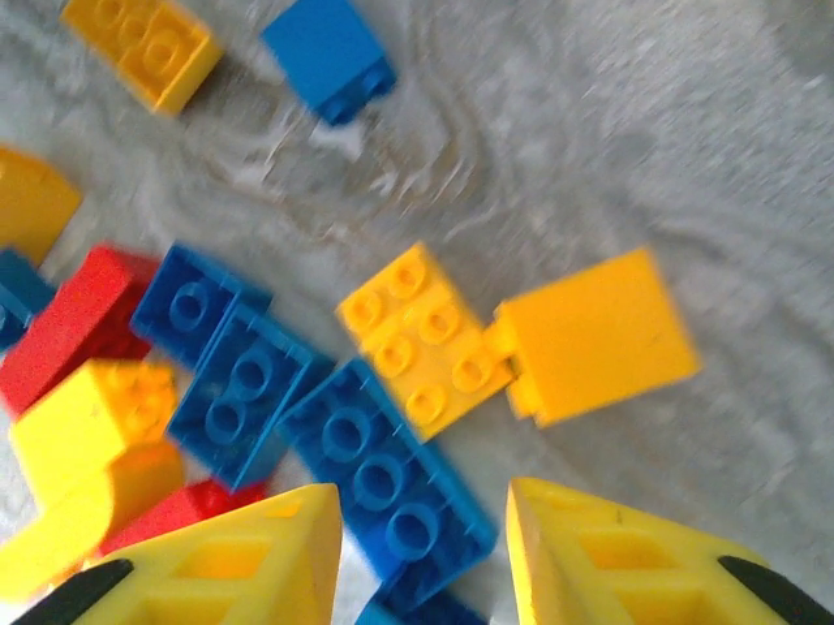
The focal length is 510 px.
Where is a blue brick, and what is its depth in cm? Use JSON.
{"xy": [421, 527], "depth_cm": 14.2}
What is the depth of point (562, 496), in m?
0.082
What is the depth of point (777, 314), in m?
0.139
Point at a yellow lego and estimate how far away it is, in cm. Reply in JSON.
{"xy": [407, 318], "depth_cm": 14.5}
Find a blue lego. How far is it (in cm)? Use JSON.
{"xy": [329, 52], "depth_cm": 16.7}
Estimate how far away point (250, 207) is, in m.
0.187
